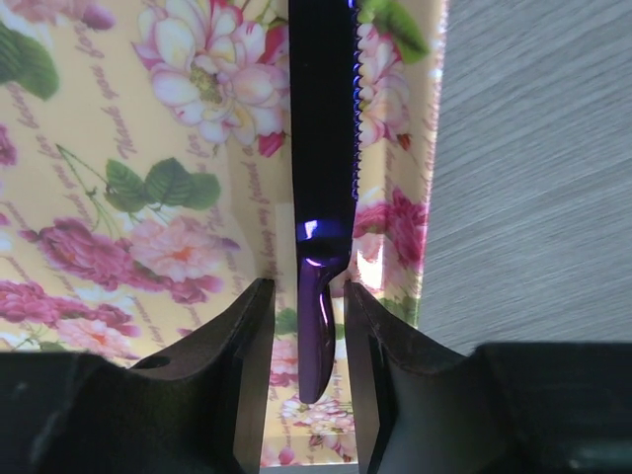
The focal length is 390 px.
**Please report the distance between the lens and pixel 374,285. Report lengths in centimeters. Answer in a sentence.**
Pixel 374,285 lies at roughly 15.4 centimeters from the camera.

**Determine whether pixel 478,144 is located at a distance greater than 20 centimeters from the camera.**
No

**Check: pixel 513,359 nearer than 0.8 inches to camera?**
No

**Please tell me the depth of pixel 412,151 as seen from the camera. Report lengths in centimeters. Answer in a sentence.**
Pixel 412,151 is at a depth of 10.4 centimeters.

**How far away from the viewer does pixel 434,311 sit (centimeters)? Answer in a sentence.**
From the viewpoint of this photo, pixel 434,311 is 17.0 centimeters away.

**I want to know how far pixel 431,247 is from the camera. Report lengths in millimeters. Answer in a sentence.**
Seen from the camera, pixel 431,247 lies at a depth of 145 millimeters.

